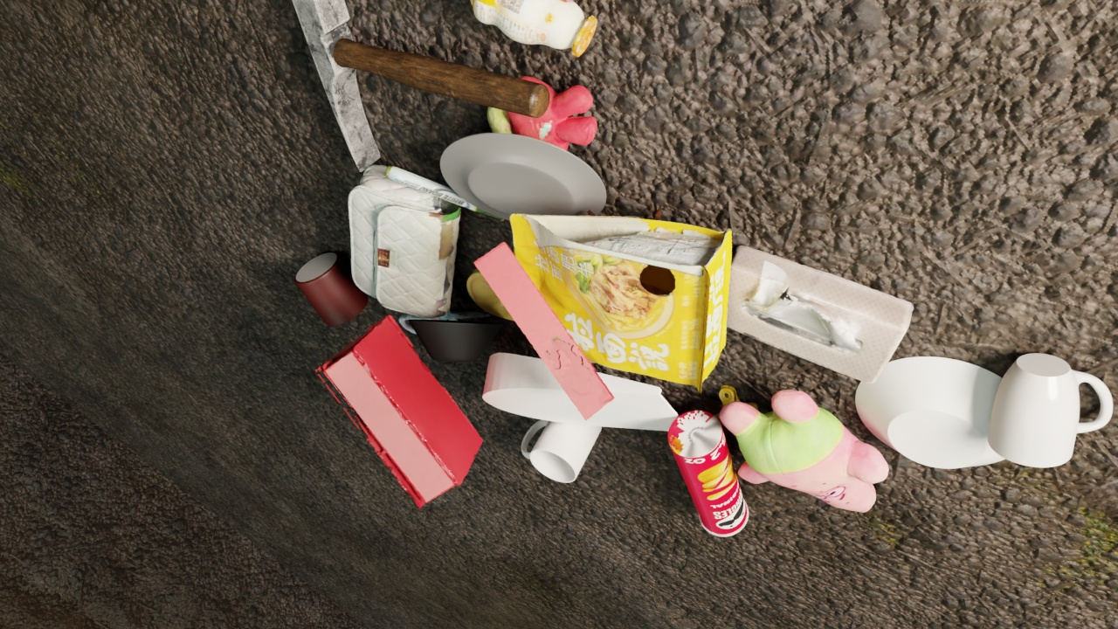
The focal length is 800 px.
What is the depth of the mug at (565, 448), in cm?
116.9
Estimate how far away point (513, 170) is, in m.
0.838
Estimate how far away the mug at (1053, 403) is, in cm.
75.1
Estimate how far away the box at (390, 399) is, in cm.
108.6
